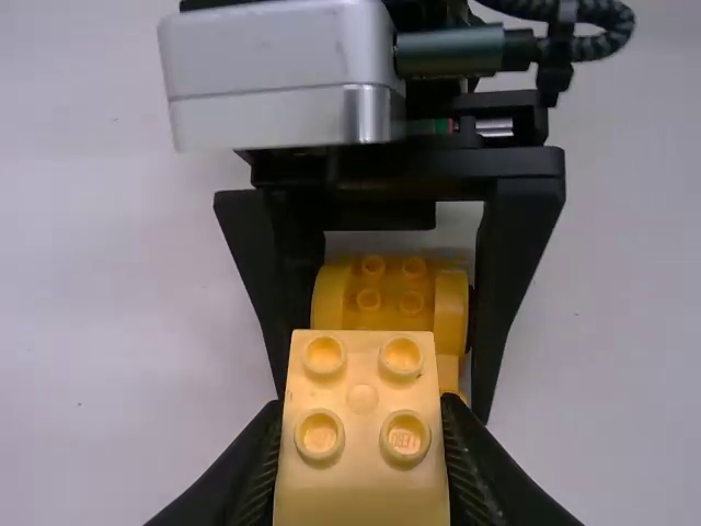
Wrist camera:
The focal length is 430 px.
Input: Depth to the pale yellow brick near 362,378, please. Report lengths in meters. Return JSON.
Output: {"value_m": 0.09}
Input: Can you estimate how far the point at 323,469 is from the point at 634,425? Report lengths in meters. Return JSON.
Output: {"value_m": 0.13}
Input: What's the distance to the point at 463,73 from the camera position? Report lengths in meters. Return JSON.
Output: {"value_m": 0.08}
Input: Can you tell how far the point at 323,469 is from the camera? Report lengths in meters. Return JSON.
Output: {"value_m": 0.08}
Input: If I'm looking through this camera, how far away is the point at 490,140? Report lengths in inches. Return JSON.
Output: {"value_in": 5}
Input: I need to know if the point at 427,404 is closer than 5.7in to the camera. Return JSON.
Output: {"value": true}
